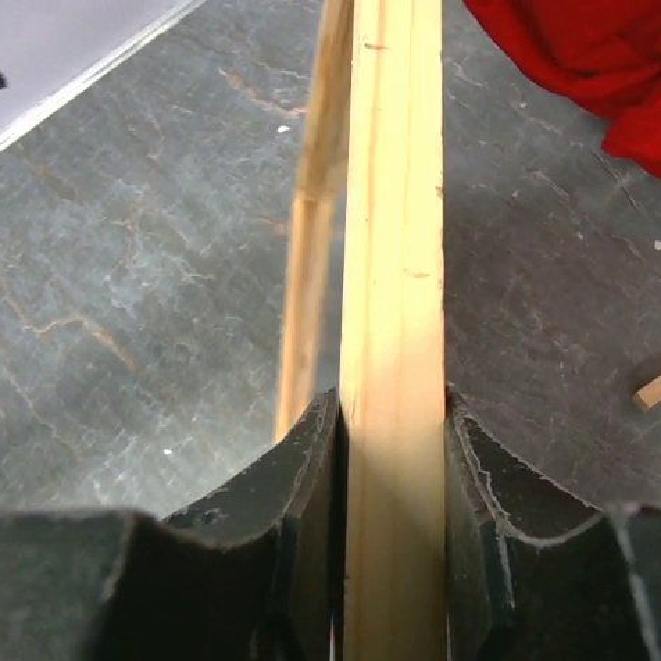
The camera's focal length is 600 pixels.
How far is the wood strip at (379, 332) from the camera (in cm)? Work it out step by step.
Actual size ≈ 2.1 cm
Endpoints: (341, 333), (443, 332)
Size in the image = √((443 - 341)² + (333 - 332)²) = 102 px
Distance from the camera = focal length · actual size / size in the image = 600 · 2.1 / 102 = 12.4 cm
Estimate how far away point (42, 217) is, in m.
0.556
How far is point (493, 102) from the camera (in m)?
0.486
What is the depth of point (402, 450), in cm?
11.8
